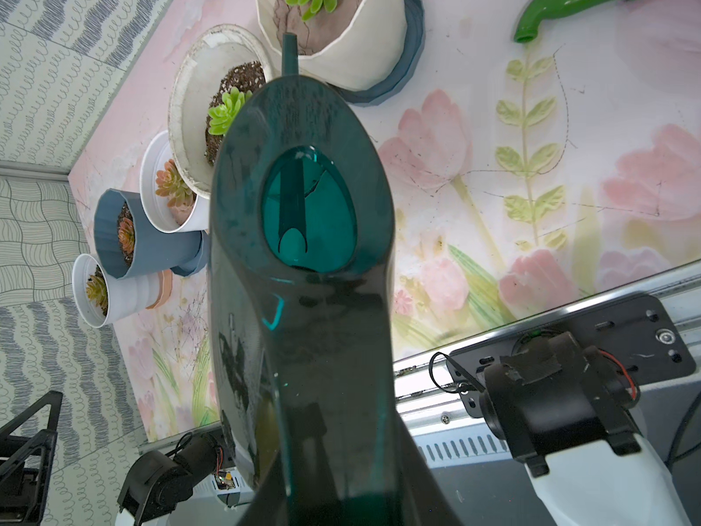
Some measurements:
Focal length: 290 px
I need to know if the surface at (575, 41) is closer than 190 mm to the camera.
Nope.

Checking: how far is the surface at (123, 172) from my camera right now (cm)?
66.2 cm.

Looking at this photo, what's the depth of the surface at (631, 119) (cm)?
27.0 cm.

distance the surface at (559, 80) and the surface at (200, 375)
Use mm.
705 mm.

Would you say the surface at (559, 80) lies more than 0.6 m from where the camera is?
Nope.

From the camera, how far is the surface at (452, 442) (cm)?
36.7 cm.

